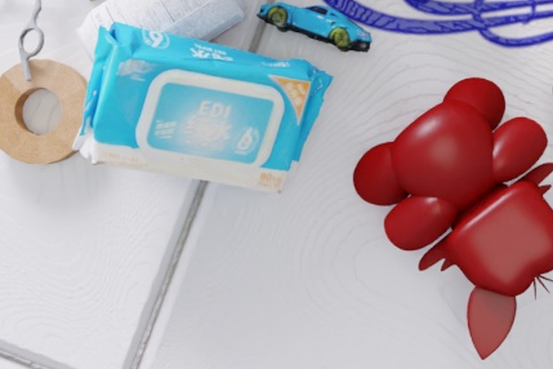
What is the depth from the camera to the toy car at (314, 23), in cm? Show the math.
Opposite edges: (261, 5), (371, 40)
Real size parallel to the image plane ≈ 10.3 cm
Apparent size = √((371 − 261)² + (40 − 5)²) = 115 px
Focal length ≈ 1180 px
Depth = focal length × real size / apparent size = 1180 × 10.3 / 115 = 105.7 cm
